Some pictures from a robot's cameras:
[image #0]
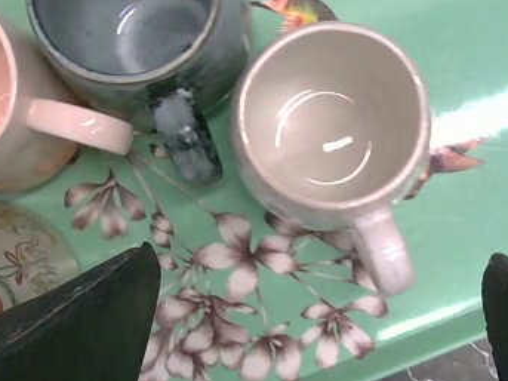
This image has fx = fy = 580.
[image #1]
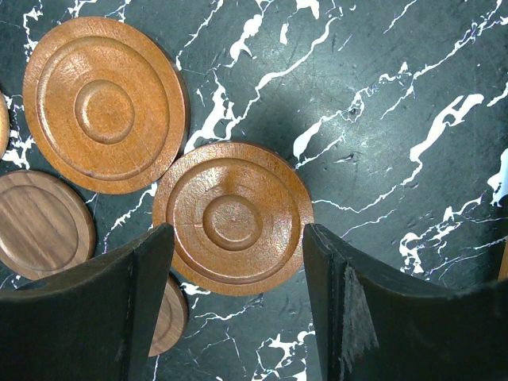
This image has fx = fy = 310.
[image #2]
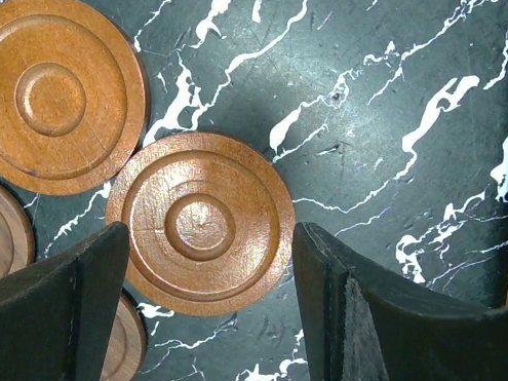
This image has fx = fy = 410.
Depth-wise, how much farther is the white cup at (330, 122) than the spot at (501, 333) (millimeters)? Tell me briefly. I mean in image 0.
Depth difference is 187 mm.
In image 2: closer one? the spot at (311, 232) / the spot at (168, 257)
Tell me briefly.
That's the spot at (311, 232).
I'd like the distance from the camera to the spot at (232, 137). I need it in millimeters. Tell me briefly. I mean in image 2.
Somewhere near 220 mm.
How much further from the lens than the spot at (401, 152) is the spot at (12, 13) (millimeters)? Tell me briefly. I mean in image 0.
I'd say 99 mm.
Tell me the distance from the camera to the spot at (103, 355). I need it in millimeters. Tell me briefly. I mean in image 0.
Around 118 mm.
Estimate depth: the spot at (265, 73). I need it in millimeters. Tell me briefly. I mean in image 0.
Depth: 250 mm.
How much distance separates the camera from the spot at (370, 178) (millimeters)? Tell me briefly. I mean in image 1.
Approximately 202 mm.
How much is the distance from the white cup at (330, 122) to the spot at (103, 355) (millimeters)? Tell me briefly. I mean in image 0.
Roughly 219 mm.
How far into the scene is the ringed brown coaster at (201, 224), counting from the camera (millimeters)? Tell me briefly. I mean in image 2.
It's roughly 233 mm from the lens.
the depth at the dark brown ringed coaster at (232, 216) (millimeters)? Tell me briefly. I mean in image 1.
Around 212 mm.
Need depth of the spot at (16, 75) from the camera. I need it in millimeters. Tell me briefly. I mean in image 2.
Close to 214 mm.
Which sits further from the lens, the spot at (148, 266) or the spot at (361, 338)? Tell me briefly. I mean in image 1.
The farther one is the spot at (148, 266).
